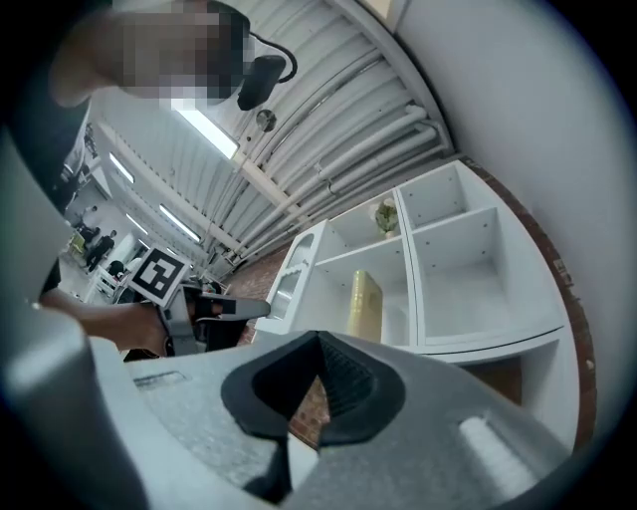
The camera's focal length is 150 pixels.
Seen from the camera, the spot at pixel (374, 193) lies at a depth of 1.37 meters.
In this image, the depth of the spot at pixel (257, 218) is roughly 2.99 meters.
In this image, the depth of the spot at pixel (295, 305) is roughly 0.60 meters.
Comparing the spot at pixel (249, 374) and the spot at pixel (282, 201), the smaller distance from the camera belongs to the spot at pixel (249, 374).
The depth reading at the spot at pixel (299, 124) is 1.43 meters.
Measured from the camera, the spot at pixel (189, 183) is 2.65 meters away.
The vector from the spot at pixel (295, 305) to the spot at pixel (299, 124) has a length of 1.94 meters.
